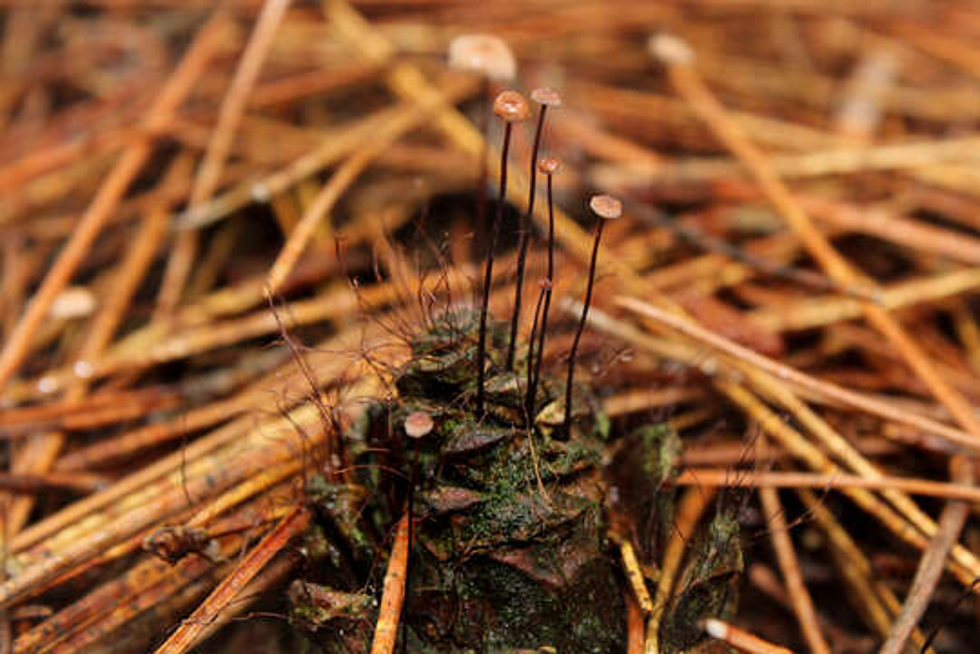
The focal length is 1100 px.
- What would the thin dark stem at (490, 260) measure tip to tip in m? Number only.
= 0.022
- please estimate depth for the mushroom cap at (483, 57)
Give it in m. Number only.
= 0.095
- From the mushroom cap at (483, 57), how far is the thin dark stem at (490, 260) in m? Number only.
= 0.023
